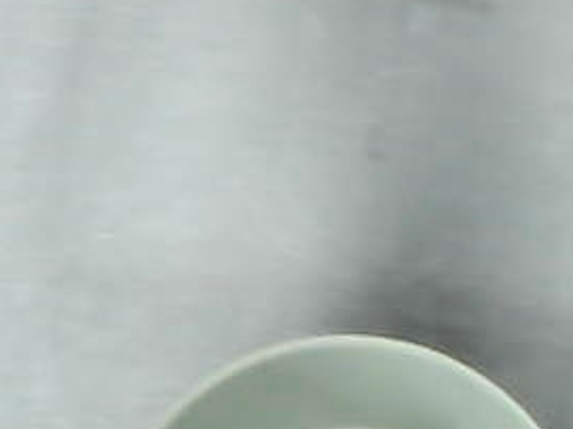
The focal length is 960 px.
1. Checking: how far is the point at (127,358) from my camera right now?
[1] 162 centimeters
[2] 328 centimeters
[3] 39 centimeters
[4] 80 centimeters
[3]
2. depth of the point at (311,218)
[1] 60 centimeters
[2] 41 centimeters
[2]
3. What's the depth to the point at (358,267)?
[1] 40 centimeters
[2] 56 centimeters
[1]
4. the camera and the point at (552,334) less than 23 centimeters apart?
[1] Yes
[2] No
[2]
5. Would the point at (303,96) be more than 74 centimeters from the camera in this shot?
[1] No
[2] Yes
[1]
